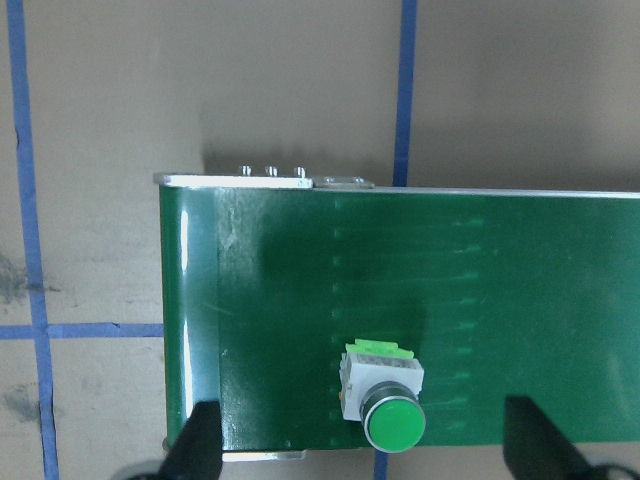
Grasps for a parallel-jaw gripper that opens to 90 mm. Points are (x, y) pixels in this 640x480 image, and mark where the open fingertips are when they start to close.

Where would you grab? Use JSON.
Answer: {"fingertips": [[321, 383], [432, 392]]}

